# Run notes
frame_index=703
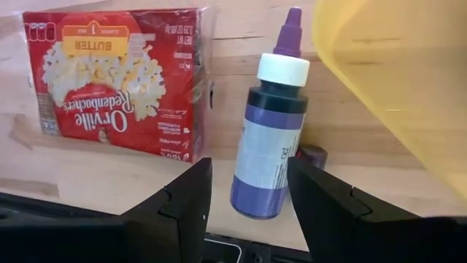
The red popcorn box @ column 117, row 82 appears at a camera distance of 167 millimeters.
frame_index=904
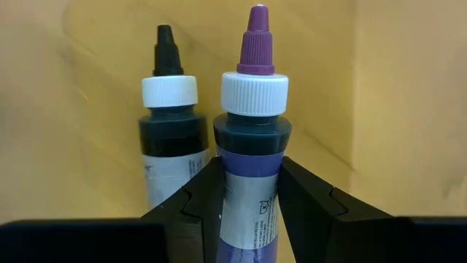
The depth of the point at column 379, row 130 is 145 millimeters.
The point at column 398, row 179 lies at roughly 151 millimeters from the camera.
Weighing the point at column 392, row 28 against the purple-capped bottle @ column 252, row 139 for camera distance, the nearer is the purple-capped bottle @ column 252, row 139.
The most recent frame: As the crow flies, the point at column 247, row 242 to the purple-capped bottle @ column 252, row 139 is 45 millimeters.
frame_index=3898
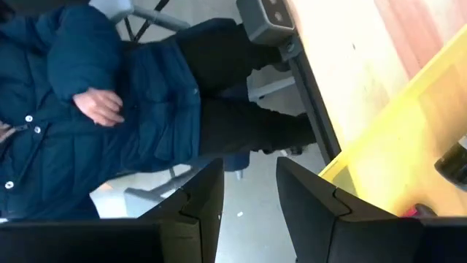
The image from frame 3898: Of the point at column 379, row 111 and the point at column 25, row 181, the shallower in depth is the point at column 379, row 111.
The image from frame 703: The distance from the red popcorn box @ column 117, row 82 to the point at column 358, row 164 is 171 millimeters.
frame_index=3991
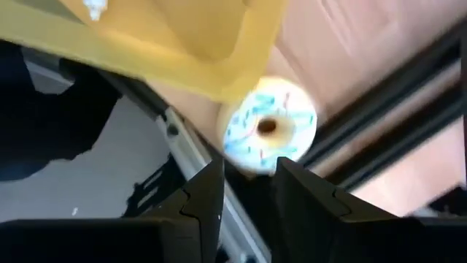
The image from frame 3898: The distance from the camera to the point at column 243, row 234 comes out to 1233 millimeters.
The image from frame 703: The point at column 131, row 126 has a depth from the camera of 176 millimeters.
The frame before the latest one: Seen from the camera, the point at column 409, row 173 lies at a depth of 198 millimeters.
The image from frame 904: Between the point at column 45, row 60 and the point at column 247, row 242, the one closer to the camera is the point at column 247, row 242.
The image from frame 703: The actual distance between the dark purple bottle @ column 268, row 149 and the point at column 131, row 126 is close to 105 millimeters.
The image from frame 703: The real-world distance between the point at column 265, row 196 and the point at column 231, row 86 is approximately 77 millimeters.
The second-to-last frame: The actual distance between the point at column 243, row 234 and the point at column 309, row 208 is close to 1272 millimeters.
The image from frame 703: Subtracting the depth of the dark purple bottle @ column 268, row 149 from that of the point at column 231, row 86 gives 32 millimeters.
